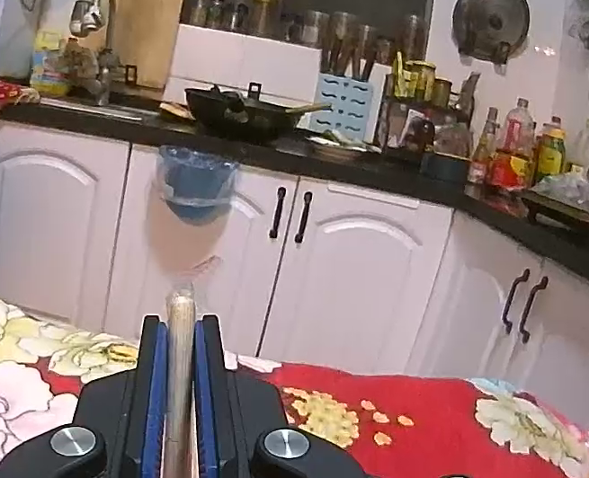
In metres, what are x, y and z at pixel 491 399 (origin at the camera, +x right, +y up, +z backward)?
(0.219, -0.172, -0.560)

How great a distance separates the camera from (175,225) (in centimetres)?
130.8

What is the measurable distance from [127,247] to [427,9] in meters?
1.30

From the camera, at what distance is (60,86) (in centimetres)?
160.7

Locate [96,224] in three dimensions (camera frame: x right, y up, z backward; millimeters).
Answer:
(-479, 34, -1292)

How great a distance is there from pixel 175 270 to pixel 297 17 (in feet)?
3.34

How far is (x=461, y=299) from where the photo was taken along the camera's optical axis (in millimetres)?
1248

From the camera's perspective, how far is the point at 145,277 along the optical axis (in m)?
1.34

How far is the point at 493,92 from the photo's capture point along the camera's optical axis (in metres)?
1.82

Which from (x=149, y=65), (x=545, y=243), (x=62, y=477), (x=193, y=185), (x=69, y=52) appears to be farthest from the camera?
(x=149, y=65)

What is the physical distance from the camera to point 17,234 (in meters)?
1.28

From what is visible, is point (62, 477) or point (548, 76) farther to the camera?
point (548, 76)

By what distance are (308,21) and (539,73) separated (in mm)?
858

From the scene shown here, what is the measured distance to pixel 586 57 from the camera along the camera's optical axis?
164.8 centimetres

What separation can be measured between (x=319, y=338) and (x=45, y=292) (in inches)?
28.38

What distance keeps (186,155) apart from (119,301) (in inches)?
16.52

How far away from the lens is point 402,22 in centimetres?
184.2

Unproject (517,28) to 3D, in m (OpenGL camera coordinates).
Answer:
(0.815, 0.708, -1.744)

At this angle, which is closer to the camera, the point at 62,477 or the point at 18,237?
the point at 62,477

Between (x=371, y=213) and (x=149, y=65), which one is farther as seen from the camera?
(x=149, y=65)

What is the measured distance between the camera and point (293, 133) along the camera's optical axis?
1593mm

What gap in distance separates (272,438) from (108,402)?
30 mm

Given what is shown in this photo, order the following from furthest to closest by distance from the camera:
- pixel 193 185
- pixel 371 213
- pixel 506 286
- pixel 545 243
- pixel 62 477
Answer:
1. pixel 371 213
2. pixel 193 185
3. pixel 506 286
4. pixel 545 243
5. pixel 62 477
